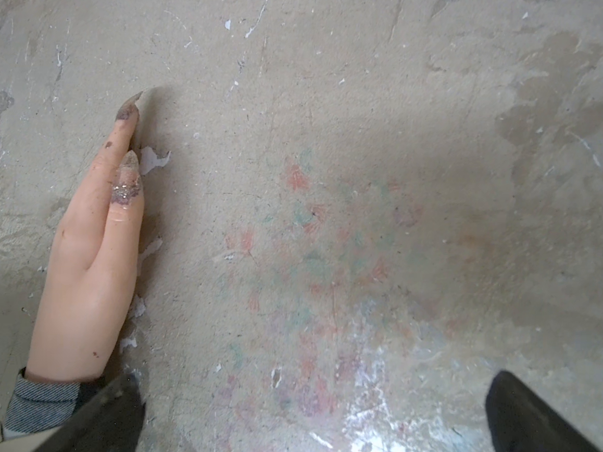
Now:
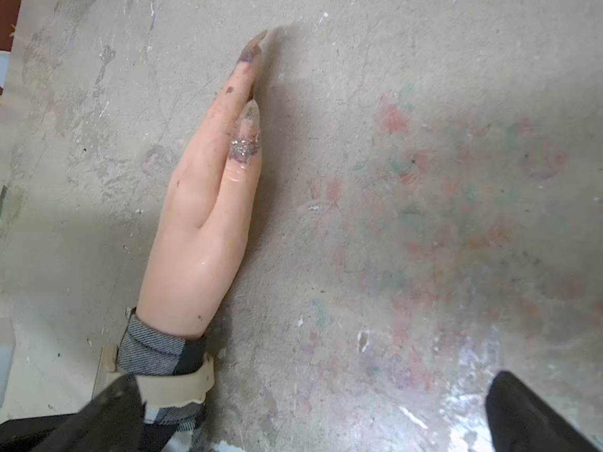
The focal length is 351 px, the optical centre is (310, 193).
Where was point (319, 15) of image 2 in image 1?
[230, 83]
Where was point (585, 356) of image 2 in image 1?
[443, 365]
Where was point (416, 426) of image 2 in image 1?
[324, 447]
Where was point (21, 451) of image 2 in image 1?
moved
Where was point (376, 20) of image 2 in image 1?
[279, 92]
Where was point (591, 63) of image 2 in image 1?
[435, 139]
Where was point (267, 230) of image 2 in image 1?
[185, 281]
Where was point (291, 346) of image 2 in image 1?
[210, 392]
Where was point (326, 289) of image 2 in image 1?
[242, 333]
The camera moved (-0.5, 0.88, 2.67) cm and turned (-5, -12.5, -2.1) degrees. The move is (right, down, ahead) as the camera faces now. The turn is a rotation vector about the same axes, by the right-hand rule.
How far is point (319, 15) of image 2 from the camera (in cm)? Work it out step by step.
In image 1: (230, 83)
Lens distortion: small, but non-square pixels can throw off triangulation
Estimated depth ≈ 22.2 cm
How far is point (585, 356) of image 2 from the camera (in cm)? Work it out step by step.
In image 1: (443, 365)
Lens distortion: small, but non-square pixels can throw off triangulation
Estimated depth ≈ 12.8 cm
